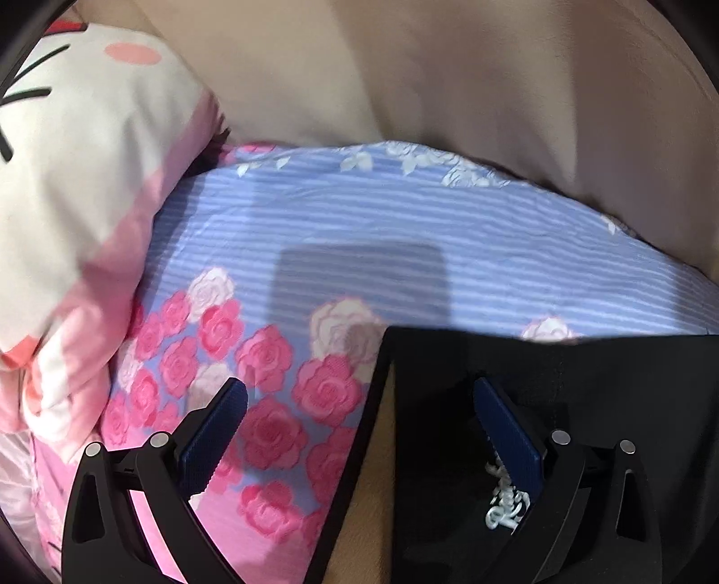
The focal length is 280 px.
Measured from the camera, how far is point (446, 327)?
0.13 metres

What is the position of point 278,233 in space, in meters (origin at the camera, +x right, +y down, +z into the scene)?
(-0.049, -0.041, 0.159)

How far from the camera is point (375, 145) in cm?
17.0

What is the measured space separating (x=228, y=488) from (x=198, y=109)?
210mm

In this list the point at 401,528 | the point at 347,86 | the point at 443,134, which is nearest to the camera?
the point at 401,528

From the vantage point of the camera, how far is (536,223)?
141 millimetres

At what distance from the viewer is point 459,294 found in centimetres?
13.1

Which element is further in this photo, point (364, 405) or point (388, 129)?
point (388, 129)

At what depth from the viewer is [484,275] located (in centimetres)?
13.4

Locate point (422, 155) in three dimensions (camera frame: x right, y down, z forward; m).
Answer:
(0.041, -0.098, 0.165)

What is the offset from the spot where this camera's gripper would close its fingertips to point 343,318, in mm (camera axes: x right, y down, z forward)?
(-8, -27, 3)

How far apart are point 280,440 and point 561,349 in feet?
0.46

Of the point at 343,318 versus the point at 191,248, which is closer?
the point at 343,318

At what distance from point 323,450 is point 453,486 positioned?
0.06 m

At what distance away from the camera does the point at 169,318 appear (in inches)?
5.76

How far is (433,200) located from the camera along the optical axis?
15.4cm

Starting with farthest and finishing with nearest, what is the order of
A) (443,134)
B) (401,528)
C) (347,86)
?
(443,134) → (347,86) → (401,528)

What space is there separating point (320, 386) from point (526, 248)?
13.2 cm

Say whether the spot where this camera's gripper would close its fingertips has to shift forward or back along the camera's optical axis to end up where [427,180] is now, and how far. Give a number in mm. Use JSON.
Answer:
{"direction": "forward", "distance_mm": 29}

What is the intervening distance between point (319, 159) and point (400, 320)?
12.6 cm

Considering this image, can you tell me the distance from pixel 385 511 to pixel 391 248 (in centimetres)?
12.9

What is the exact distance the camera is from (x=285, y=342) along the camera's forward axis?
13.2 centimetres

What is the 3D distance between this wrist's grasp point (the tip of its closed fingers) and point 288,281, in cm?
6.1

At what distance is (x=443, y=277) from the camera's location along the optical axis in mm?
136

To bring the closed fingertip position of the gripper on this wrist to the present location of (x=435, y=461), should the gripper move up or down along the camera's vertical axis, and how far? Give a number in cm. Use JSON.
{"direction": "down", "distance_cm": 3.3}

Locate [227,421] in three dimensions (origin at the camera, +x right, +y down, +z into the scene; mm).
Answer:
(-51, 45, 90)

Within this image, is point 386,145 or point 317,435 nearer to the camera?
point 317,435
